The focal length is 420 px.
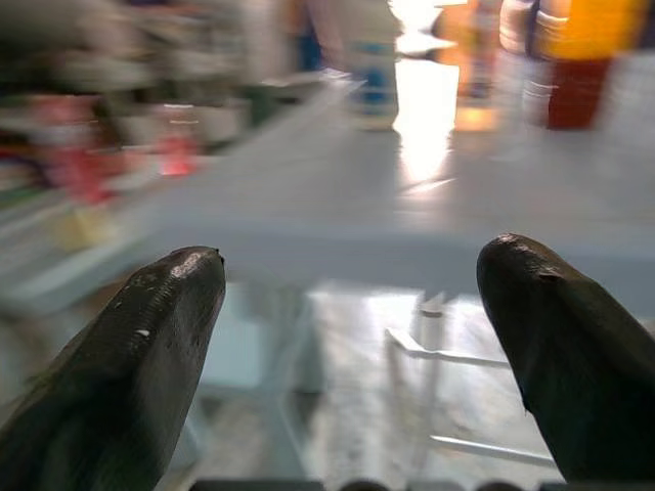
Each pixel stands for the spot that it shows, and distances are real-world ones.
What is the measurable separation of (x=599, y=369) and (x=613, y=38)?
0.375 metres

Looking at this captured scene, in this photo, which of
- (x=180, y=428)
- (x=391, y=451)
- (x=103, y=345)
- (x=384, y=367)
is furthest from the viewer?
(x=384, y=367)

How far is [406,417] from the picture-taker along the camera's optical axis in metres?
0.963

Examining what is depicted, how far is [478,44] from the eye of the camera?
34.1cm

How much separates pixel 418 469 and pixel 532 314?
905mm

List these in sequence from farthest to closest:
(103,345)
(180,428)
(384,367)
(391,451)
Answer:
(384,367), (391,451), (180,428), (103,345)

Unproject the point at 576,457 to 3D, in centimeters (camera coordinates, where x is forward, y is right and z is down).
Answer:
(6.9, 4.1, 3.5)

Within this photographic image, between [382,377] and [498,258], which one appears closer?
[498,258]

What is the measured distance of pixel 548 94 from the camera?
1.218ft

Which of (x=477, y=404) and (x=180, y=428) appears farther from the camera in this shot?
(x=477, y=404)

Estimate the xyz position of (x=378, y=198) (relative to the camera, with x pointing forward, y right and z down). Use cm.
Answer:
(26.1, 2.8, -2.9)

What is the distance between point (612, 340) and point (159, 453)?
74mm

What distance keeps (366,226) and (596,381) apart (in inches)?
6.75

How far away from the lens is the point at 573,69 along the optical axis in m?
0.349

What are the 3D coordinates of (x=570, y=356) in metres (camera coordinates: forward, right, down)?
(0.069, 0.039, 0.018)

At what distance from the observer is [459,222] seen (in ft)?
0.733

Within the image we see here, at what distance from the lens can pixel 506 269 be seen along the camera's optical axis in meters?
0.090

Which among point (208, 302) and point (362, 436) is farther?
point (362, 436)

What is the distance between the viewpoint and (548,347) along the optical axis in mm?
75

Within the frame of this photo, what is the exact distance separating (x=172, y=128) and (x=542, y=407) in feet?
3.898

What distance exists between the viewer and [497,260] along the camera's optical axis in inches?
3.71

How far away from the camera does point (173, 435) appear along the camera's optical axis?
0.076 metres
